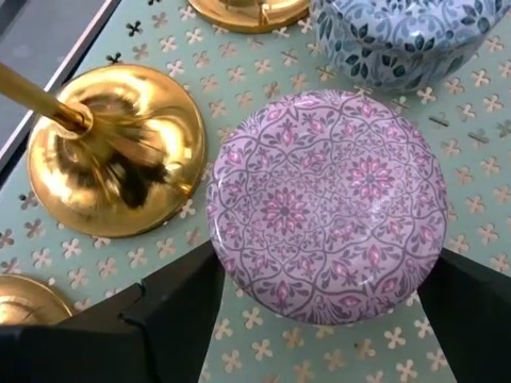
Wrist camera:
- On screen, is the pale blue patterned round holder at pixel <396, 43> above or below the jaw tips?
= above
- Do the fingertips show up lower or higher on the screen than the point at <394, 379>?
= higher
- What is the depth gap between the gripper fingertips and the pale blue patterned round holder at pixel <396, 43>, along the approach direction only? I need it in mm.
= 9
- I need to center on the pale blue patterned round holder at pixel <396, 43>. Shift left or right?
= right
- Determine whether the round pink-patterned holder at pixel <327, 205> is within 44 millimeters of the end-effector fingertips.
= yes
